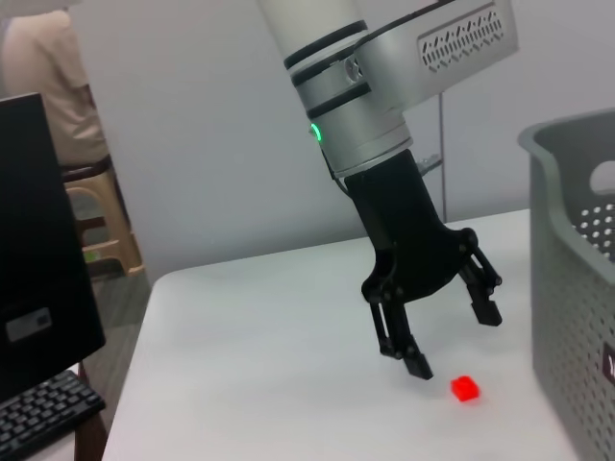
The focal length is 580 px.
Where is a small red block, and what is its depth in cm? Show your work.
Location: (465, 389)
Opposite edges: (459, 376), (471, 400)
Apparent size = √((471 − 459)² + (400 − 376)²) = 27 px
Actual size ≈ 2.0 cm
Depth = focal length × actual size / apparent size = 580 × 2.0 / 27 = 43.0 cm
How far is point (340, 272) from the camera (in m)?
0.647
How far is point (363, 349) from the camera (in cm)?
51.8
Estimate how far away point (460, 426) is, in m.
0.421
